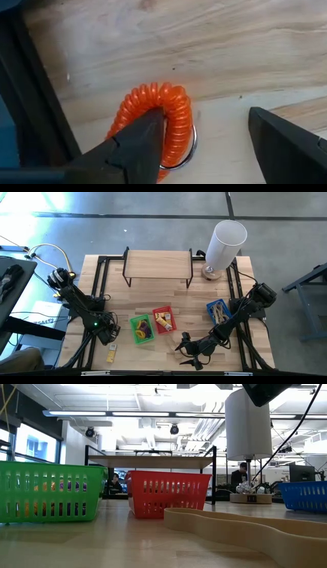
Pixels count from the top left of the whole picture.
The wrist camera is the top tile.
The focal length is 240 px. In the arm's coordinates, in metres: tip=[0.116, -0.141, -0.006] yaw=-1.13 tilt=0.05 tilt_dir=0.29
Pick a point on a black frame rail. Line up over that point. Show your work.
Black frame rail: at (19, 81)
Where the gripper would land: (206, 117)
Error right in the image ≈ -0.073 m
Error up in the image ≈ 0.022 m
Image right, in the arm's axes = (cos(yaw), sin(yaw)) = (cos(-1.13), sin(-1.13)) = (0.427, -0.904)
Image up, in the arm's axes = (-sin(yaw), cos(yaw)) = (0.904, 0.427)
Move = error right × image right + error up × image up = -0.073 × (0.427, -0.904) + 0.022 × (0.904, 0.427) = (-0.011, 0.075) m
Target = tip + move = (0.116, -0.141) + (-0.011, 0.075) = (0.105, -0.066) m
Length of the move = √((-0.011)² + 0.075²) = 0.076 m
Lined up before the move (within 0.02 m)? 0.076 ≥ 0.02, so no
